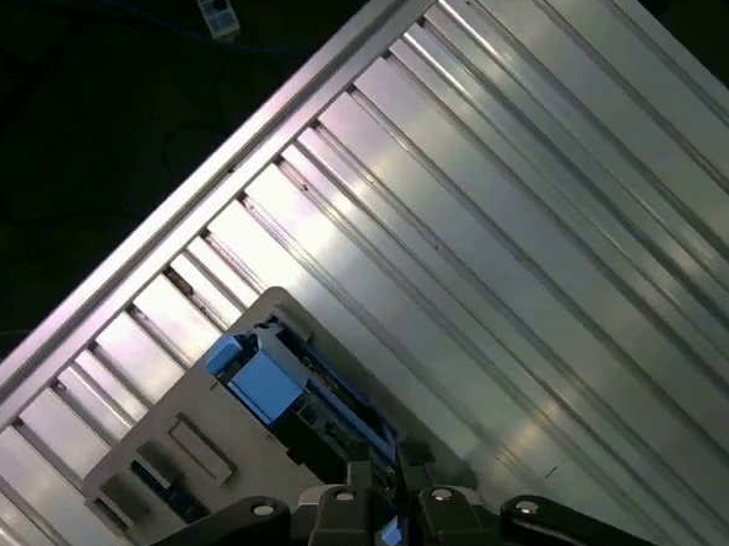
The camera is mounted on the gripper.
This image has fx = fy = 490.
Query: Say the depth of the spot at pixel column 125, row 71. Roughly is fine.
Result: About 1189 mm.
Query: Report the depth value at the spot at pixel column 108, row 113. Roughly is fine.
Result: About 1185 mm.
Query: What distance is the spot at pixel column 141, row 315 from the camera at? Roughly is fine.
Result: About 369 mm.
Query: Determine whether the spot at pixel column 432, row 53 or the spot at pixel column 124, row 230 is closer to the camera.
Result: The spot at pixel column 432, row 53.
Query: The spot at pixel column 236, row 374 and the spot at pixel column 454, row 542: which of them is farther from the lens?
Result: The spot at pixel column 236, row 374.
Query: Give an estimate of the distance between the spot at pixel column 141, row 315 and the spot at pixel column 432, row 53. Roughly is fine.
Result: About 306 mm.
